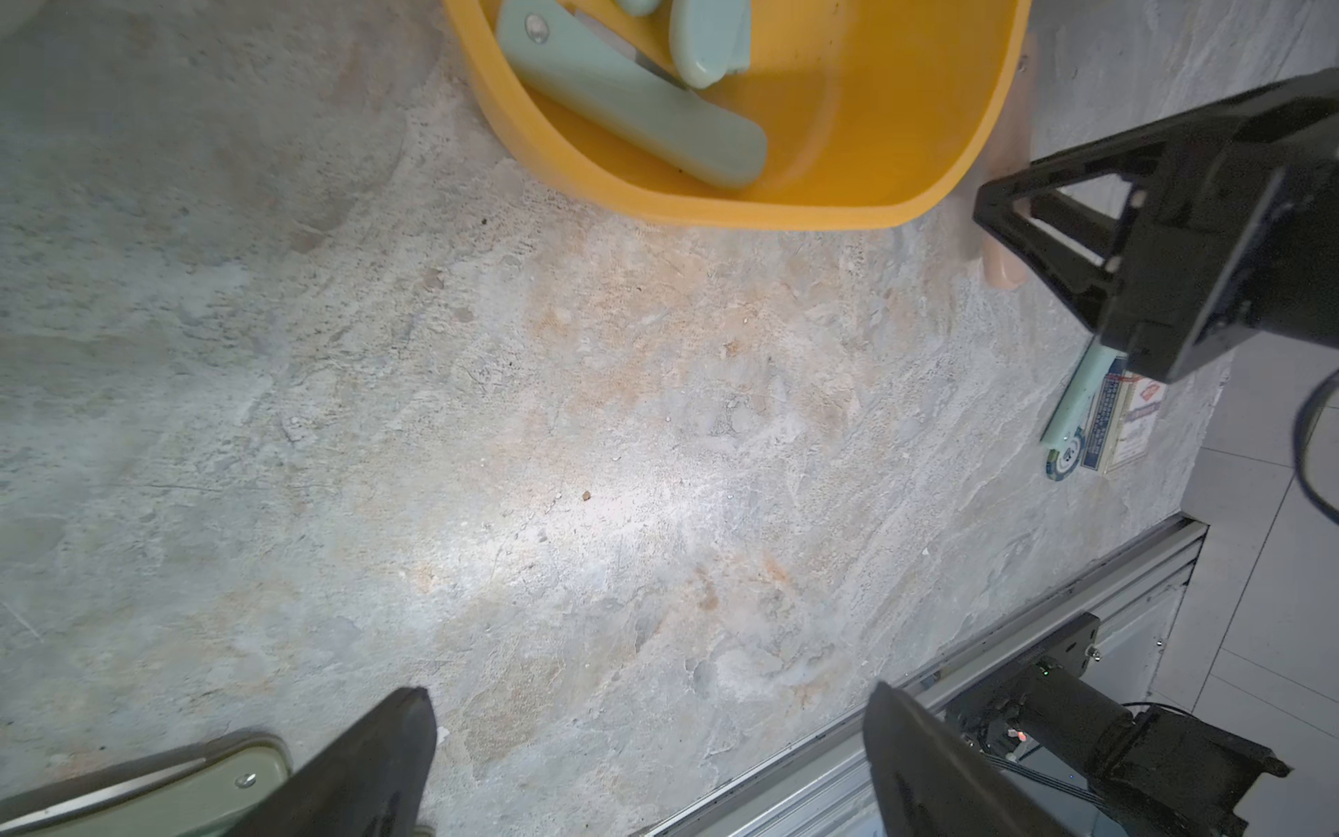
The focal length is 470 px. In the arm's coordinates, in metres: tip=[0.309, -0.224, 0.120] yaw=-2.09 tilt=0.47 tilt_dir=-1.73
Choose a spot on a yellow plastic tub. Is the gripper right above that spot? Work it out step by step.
Yellow plastic tub: at (872, 88)
Where the gripper would land: (538, 494)
Offset right in the image ≈ 0.126 m
Offset up in the image ≈ 0.139 m
Image right, in the arm's axes = (cos(yaw), sin(yaw)) = (cos(-2.09), sin(-2.09)) = (-0.496, -0.868)
Image up, in the arm's axes = (-sin(yaw), cos(yaw)) = (0.868, -0.496)
Move = offset right × image right + offset up × image up = 0.126 × (-0.496, -0.868) + 0.139 × (0.868, -0.496) = (0.058, -0.178) m
New position = tip + move = (0.309, -0.224) + (0.058, -0.178) = (0.367, -0.402) m
Distance to move = √(0.058² + (-0.178)²) = 0.187 m
Lined up (within 0.02 m)? 0.187 ≥ 0.02, so no
